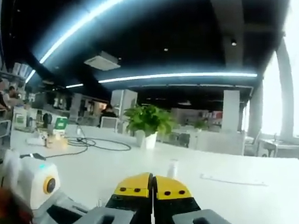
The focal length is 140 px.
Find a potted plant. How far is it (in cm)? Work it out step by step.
Pixel: (147, 122)
Edges: (134, 132), (166, 111)
Size in pixels = sqrt((166 - 134)**2 + (132 - 111)**2) = 38 px
Actual size ~ 26.4 cm
Distance = focal length * actual size / size in pixels = 140 * 26.4 / 38 = 97.3 cm
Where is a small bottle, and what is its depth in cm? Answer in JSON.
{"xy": [171, 168], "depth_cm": 30.4}
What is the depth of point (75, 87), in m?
4.684
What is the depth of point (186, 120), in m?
4.878
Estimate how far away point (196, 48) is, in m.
2.820
